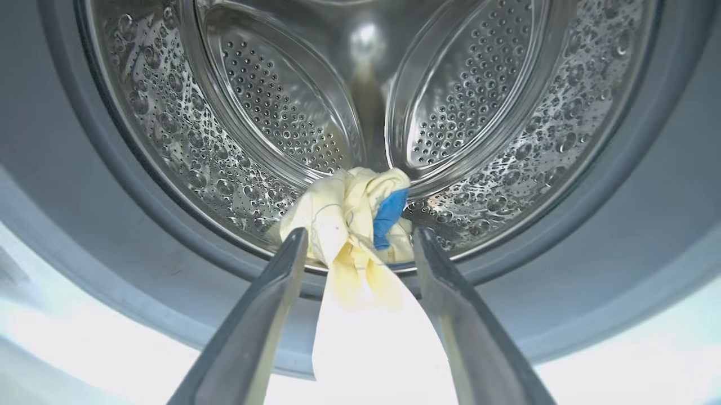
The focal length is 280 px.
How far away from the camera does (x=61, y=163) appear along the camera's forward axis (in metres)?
0.12

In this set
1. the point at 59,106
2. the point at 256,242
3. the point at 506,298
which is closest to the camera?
the point at 59,106

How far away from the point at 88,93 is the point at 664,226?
276 mm

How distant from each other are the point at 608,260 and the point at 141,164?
0.26 meters

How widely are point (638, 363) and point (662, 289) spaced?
0.07m

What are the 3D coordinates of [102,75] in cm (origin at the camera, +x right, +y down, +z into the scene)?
(-14.0, -6.6, 14.1)

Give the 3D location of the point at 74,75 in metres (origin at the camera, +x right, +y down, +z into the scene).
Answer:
(-0.138, -0.059, 0.124)

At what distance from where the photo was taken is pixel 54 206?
0.12 meters

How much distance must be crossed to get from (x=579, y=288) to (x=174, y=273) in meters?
0.22

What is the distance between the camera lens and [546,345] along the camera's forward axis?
0.451ft

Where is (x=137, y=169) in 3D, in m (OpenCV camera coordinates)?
(-0.136, -0.017, 0.163)

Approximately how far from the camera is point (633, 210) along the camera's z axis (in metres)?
0.12

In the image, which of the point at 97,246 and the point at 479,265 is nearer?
the point at 97,246

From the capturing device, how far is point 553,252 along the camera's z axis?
0.508 feet

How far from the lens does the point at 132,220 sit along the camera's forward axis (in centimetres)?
15.3

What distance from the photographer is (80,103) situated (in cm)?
12.9

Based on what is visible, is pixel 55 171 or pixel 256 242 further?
pixel 256 242

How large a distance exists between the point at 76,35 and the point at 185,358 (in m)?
0.20

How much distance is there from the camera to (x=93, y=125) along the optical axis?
0.14 m

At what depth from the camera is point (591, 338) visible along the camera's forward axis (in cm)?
13.2

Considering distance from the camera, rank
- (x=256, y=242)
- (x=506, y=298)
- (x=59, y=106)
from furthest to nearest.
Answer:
1. (x=256, y=242)
2. (x=506, y=298)
3. (x=59, y=106)

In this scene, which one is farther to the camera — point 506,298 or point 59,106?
point 506,298

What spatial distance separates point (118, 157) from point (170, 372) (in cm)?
15.9
